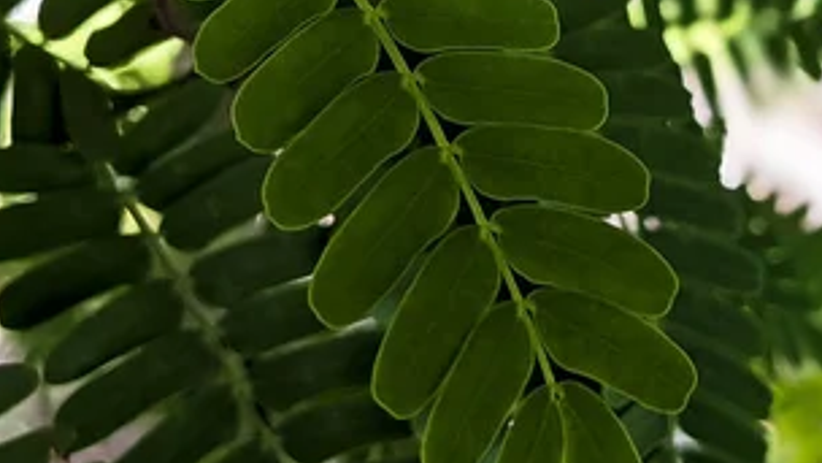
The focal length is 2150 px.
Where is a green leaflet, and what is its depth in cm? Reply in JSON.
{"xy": [433, 320], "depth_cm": 17.1}
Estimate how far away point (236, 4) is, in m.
0.173
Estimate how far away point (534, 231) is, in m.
0.173
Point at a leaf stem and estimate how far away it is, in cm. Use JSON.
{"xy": [433, 128], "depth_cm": 17.5}
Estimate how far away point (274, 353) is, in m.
0.198
